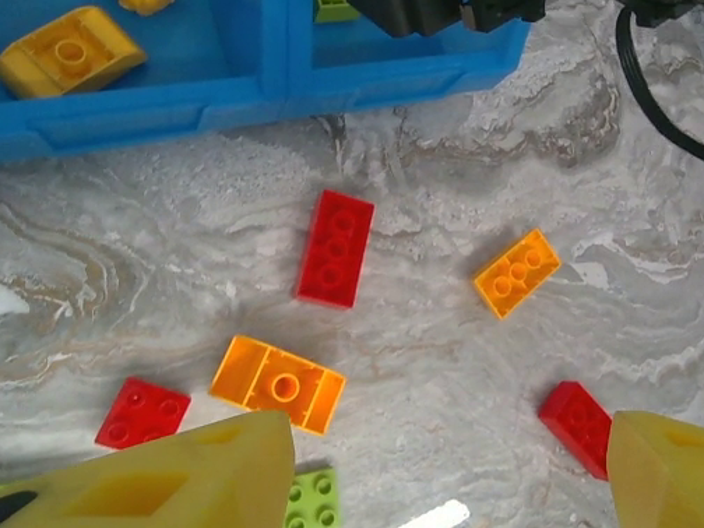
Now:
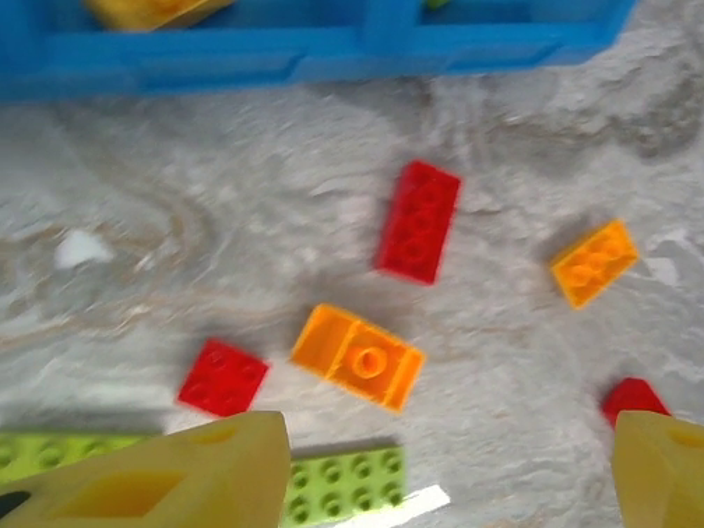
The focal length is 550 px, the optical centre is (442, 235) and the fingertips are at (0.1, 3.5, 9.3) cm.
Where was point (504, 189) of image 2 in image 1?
[424, 210]
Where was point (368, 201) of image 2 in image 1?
[286, 233]
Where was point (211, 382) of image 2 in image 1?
[130, 421]
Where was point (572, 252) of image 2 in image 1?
[493, 264]
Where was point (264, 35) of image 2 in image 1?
[163, 90]
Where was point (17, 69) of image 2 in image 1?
out of view
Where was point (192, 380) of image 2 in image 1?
[110, 421]
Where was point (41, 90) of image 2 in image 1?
out of view
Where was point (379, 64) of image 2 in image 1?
[284, 107]
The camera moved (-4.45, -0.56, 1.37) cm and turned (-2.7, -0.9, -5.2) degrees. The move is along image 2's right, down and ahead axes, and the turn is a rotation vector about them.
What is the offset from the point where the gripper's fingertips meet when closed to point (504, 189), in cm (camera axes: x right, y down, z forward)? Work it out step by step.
Same point in image 1: (424, 210)
Lens distortion: small
With the camera's turn undone = (424, 210) rotated by (2.7, 0.9, 5.2) degrees = (436, 183)
Shift in x = 436 - 504 = -68 px
Pixels from centre = 436 - 442 = -6 px
Depth = (focal length * move right - pixels from centre * move ahead) / shift = (550 * (-4.45) - (-6) * 1.37) / (-68) = (-2447.5 - (-8.22)) / (-68) = -2439.28 / (-68) = 35.9 cm
Right of the camera = (x - centre x) * depth / focal length = (504 - 442) * 35.9 / 550 = 4.0 cm
Down from the camera = (y - centre y) * depth / focal length = (189 - 235) * 35.9 / 550 = -3.0 cm
Offset = (right, down, depth) - fingertips = (4.0, -3.0, 35.9) - (0.1, 3.5, 9.3) = (3.9, -6.5, 26.6) cm
Between the fingers? no
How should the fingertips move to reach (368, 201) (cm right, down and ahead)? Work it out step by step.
Same point in image 1: (286, 233)
Lens distortion: small
With the camera's turn undone = (286, 233) rotated by (2.7, 0.9, 5.2) degrees = (297, 193)
Shift in x = 297 - 368 = -71 px
Pixels from centre = 297 - 442 = -145 px
Depth = (focal length * move right - pixels from centre * move ahead) / shift = (550 * (-4.45) - (-145) * 1.37) / (-71) = (-2447.5 - (-198.65)) / (-71) = -2248.85 / (-71) = 31.7 cm
Right of the camera = (x - centre x) * depth / focal length = (368 - 442) * 31.7 / 550 = -4.3 cm
Down from the camera = (y - centre y) * depth / focal length = (201 - 235) * 31.7 / 550 = -2.0 cm
Offset = (right, down, depth) - fingertips = (-4.3, -2.0, 31.7) - (0.1, 3.5, 9.3) = (-4.4, -5.5, 22.4) cm
Between the fingers? no
